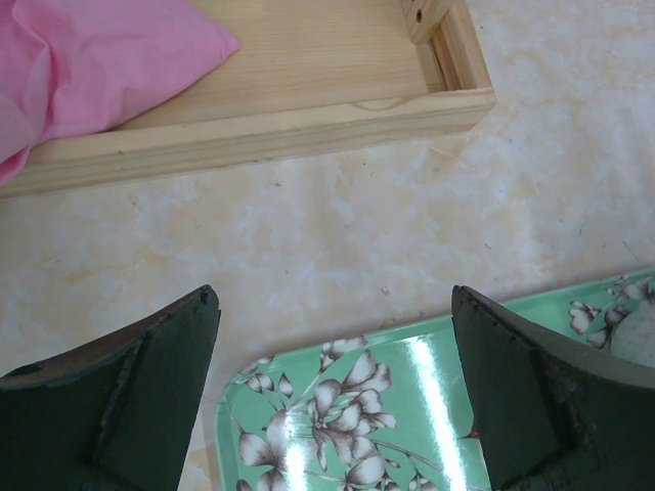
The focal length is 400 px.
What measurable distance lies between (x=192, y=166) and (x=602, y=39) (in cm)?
45.4

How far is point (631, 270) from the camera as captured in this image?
380mm

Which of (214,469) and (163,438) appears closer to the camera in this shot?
(163,438)

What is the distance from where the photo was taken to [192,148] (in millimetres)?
285

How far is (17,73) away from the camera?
0.26 m

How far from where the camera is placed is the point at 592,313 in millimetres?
359

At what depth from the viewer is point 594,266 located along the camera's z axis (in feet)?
1.22

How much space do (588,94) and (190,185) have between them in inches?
16.10

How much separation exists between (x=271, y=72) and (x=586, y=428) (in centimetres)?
35.1

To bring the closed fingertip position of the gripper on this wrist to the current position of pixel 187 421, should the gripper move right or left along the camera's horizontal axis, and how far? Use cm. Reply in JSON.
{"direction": "left", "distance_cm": 4.5}

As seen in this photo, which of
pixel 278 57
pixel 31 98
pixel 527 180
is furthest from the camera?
pixel 527 180

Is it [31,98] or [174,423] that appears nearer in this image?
[174,423]

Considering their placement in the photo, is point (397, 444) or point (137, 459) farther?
point (397, 444)

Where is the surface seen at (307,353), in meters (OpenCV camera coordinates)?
(-0.019, 0.081, 0.302)

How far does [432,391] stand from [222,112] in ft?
0.94

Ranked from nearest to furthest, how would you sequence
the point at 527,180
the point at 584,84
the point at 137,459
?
the point at 137,459
the point at 527,180
the point at 584,84

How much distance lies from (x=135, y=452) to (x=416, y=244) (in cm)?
28.7

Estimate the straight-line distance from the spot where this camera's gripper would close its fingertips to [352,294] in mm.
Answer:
181

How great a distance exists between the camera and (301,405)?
300 mm

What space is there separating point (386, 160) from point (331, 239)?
90 millimetres

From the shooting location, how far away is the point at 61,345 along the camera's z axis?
0.28m

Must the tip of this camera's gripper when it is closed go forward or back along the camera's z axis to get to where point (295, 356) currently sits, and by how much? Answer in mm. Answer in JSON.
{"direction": "forward", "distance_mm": 151}

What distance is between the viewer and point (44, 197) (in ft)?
0.99

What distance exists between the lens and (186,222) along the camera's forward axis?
1.037 ft

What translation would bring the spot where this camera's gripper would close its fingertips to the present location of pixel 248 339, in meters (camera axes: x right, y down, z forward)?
(-0.066, 0.052, 0.157)

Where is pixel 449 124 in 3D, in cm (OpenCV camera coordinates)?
(10.3, -10.7, 35.0)

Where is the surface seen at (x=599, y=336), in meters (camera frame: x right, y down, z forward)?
(0.239, 0.081, 0.355)
